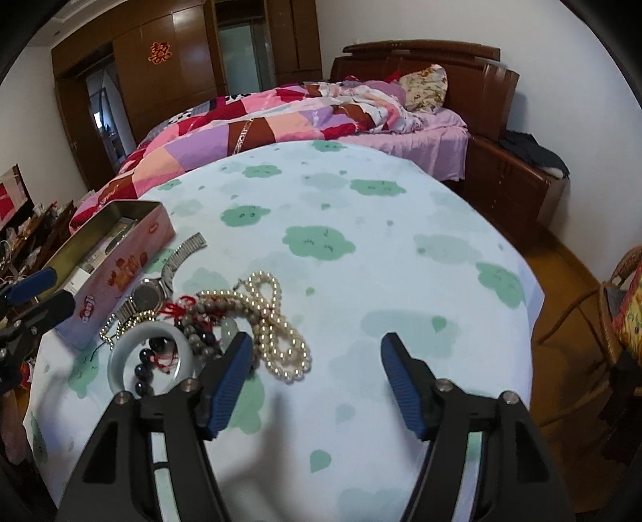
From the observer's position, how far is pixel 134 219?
0.298m

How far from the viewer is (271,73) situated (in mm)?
2317

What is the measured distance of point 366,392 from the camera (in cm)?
13.2

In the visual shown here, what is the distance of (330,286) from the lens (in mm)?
193

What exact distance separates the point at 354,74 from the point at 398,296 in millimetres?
2490

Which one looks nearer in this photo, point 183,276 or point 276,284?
point 276,284

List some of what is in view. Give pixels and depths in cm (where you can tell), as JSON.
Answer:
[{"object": "pearl necklace", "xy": [276, 325]}, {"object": "wardrobe", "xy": [179, 60]}, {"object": "patchwork quilt", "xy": [262, 121], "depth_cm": 82.8}, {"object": "pink tin box", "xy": [116, 272], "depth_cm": 19.8}, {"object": "wicker chair", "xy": [607, 328]}, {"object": "metal-band watch", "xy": [150, 295]}]

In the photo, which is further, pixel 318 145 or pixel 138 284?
pixel 318 145

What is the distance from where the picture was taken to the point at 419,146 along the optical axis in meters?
0.938

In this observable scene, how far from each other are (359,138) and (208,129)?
0.615m

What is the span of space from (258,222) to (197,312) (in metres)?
0.130

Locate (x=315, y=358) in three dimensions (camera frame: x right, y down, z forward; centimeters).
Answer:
(0.1, 5.5, 15.3)

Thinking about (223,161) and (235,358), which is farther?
(223,161)

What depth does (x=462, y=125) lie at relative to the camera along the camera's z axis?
3.357ft

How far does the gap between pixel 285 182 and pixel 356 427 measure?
29.8 centimetres

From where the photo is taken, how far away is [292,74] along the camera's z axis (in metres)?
2.412

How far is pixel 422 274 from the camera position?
0.613 ft

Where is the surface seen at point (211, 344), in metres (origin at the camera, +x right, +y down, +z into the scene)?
(-0.071, 0.050, 0.158)
